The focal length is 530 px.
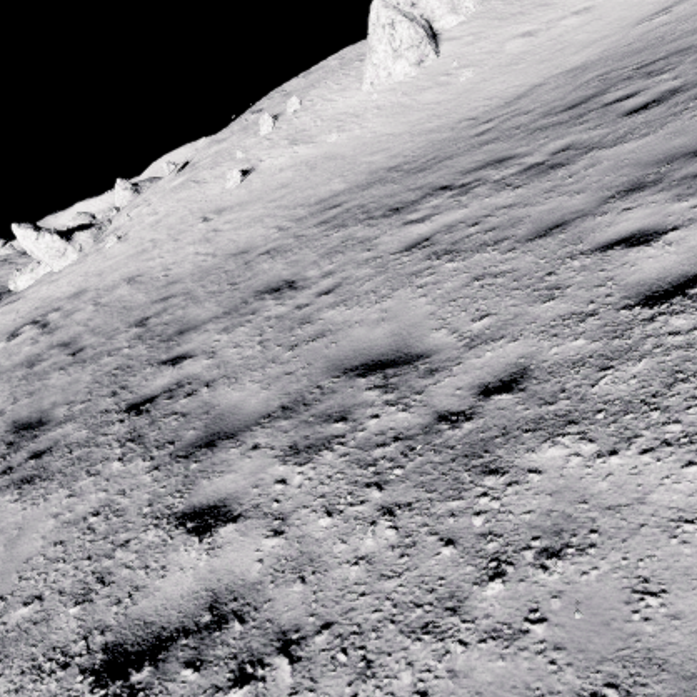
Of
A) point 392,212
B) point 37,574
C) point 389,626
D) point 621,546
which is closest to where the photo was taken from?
point 621,546

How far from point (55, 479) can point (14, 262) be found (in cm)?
4513

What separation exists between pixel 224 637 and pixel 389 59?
19.5m

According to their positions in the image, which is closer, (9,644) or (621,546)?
(621,546)

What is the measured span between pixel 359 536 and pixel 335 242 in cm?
693

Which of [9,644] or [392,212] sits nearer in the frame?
[9,644]

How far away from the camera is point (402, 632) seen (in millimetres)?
2325

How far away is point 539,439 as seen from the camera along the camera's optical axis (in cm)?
297

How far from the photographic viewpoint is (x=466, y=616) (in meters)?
2.25

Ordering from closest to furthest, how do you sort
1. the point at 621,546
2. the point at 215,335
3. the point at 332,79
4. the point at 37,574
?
1. the point at 621,546
2. the point at 37,574
3. the point at 215,335
4. the point at 332,79

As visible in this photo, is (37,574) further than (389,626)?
Yes

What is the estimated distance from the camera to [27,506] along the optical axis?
5.49 metres

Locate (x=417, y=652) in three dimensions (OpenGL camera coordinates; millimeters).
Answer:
(302, -1312, -2207)

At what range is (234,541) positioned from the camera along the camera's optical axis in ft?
11.4

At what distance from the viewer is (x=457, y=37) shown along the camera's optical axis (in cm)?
1939

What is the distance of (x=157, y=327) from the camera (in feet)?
31.3

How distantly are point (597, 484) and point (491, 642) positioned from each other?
3.05 ft

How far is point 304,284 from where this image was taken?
812 centimetres

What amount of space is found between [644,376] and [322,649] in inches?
90.3

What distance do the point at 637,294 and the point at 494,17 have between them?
761 inches

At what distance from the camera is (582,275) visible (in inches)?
173

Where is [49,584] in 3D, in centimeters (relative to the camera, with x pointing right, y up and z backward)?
(-224, -178, -404)

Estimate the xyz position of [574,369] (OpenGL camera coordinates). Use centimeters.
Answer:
(147, -14, -338)
